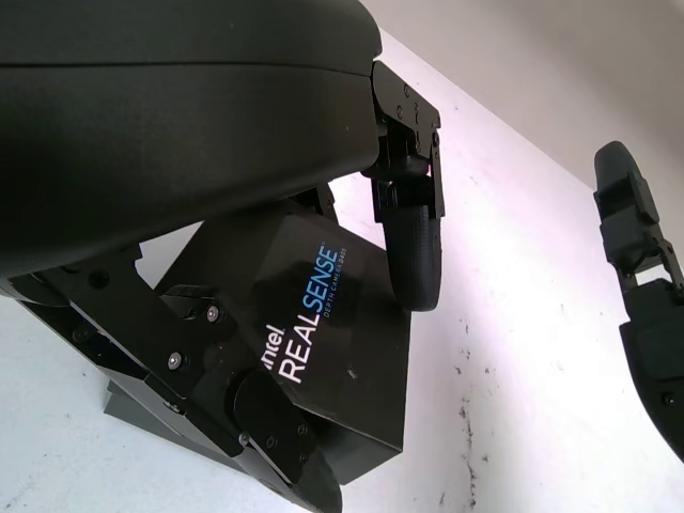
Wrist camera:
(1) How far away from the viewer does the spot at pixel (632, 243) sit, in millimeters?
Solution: approx. 166mm
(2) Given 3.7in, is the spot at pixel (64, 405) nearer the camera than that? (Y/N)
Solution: N
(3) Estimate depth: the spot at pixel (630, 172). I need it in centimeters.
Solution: approx. 18.1cm
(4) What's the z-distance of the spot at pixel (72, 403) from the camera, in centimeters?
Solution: approx. 16.2cm
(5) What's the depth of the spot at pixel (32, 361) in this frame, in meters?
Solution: approx. 0.163m
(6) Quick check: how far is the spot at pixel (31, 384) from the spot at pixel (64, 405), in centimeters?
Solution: approx. 1.5cm
